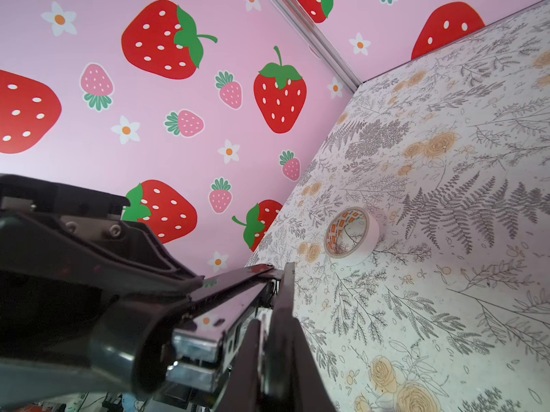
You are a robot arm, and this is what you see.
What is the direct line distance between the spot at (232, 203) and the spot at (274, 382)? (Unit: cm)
~65.2 cm

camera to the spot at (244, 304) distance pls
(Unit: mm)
~106 mm

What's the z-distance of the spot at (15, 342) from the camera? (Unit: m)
~0.101 m

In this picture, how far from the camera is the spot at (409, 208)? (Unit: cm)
~32.9 cm

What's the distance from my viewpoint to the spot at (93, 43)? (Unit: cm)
~53.6 cm

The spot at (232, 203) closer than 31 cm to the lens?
no

